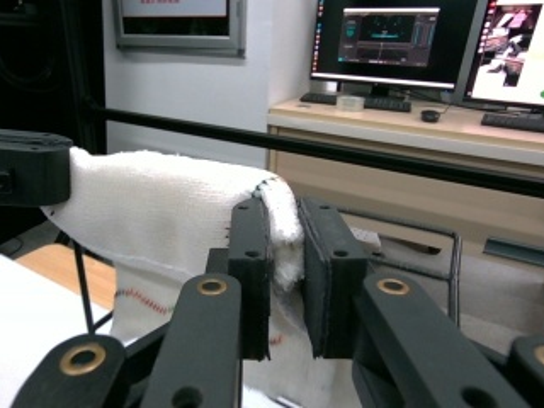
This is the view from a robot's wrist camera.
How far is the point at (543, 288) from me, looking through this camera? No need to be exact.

170 cm from the camera.

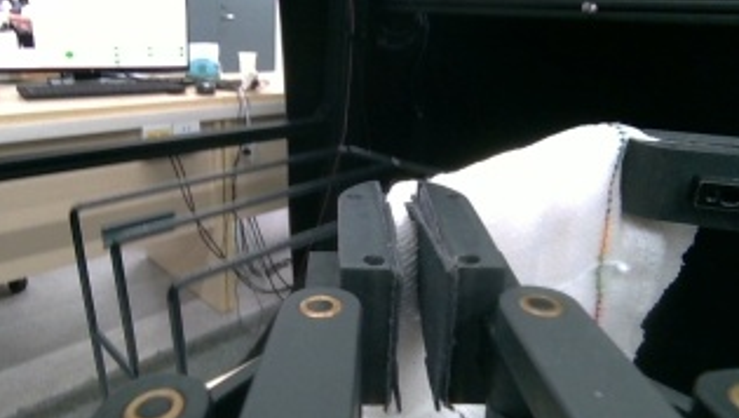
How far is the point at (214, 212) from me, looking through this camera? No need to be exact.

151 cm from the camera.

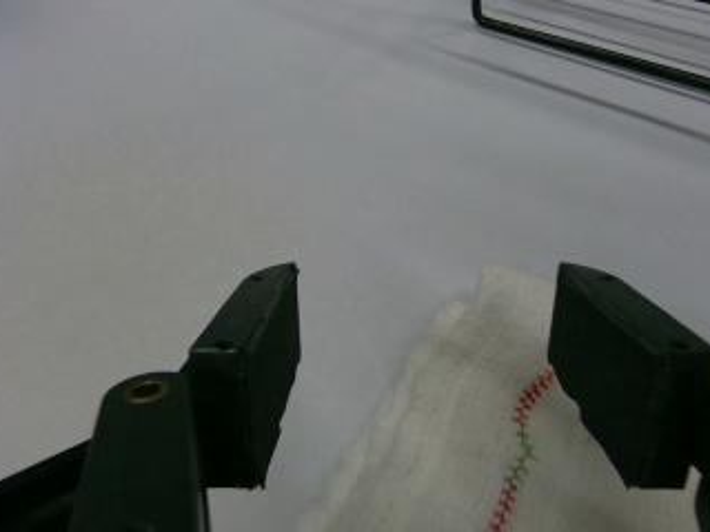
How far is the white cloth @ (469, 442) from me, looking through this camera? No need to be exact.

12 cm from the camera.

